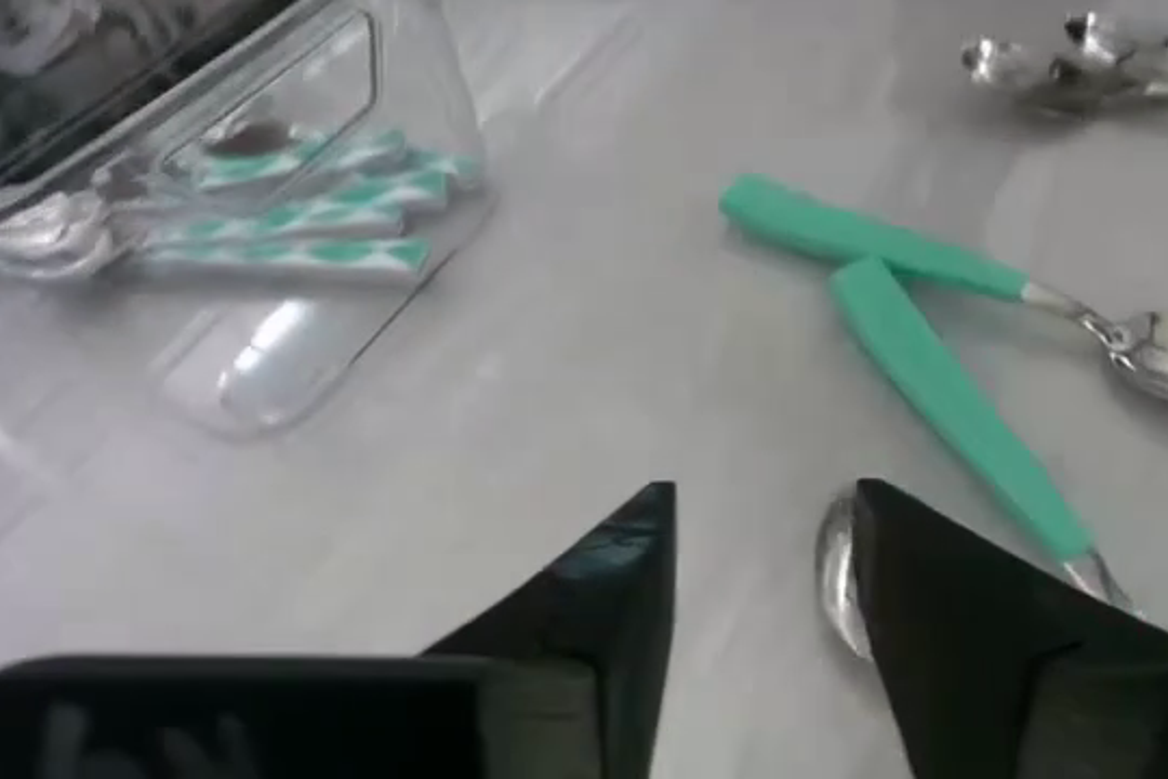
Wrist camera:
One statement says the plain teal handle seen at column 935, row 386 is right of the image centre; another says it is left. Which should be accepted, the first or the second?
A) the first B) the second
Answer:
A
If this photo were printed on thin paper and viewed from the printed side, on which side would the plain teal handle be: left or right?
A) right B) left
Answer:
A
